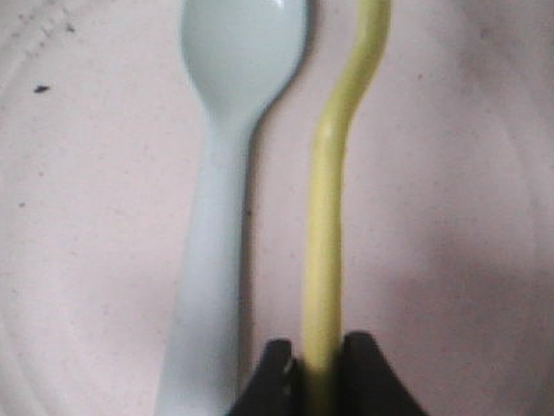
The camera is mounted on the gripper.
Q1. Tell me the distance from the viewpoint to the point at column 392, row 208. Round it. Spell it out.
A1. sixteen centimetres

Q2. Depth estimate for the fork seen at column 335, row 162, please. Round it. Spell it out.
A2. twelve centimetres

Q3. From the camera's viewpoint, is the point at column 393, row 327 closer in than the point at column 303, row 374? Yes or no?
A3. no

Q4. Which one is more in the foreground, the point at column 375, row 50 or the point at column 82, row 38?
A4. the point at column 375, row 50

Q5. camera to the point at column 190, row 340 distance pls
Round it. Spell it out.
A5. sixteen centimetres

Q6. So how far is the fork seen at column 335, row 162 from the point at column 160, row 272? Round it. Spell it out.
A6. seven centimetres

